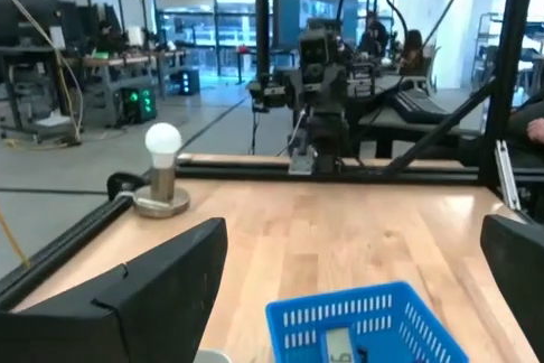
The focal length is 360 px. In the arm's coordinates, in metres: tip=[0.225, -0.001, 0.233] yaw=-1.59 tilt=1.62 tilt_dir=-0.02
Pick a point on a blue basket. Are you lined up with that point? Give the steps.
Blue basket: at (397, 331)
Where the gripper would land, going straight down: below the image
Offset right in the image ≈ 0.077 m
Offset up in the image ≈ 0.220 m
Image right, in the arm's axes = (cos(yaw), sin(yaw)) = (cos(-1.59), sin(-1.59)) = (-0.019, -1.000)
Image up, in the arm's axes = (-sin(yaw), cos(yaw)) = (1.000, -0.019)
Move = offset right × image right + offset up × image up = 0.077 × (-0.019, -1.000) + 0.220 × (1.000, -0.019) = (0.219, -0.081) m
Target = tip + move = (0.225, -0.001) + (0.219, -0.081) = (0.444, -0.082) m
Distance to move = √(0.219² + (-0.081)²) = 0.233 m
Lined up (within 0.02 m)? 0.233 ≥ 0.02, so no
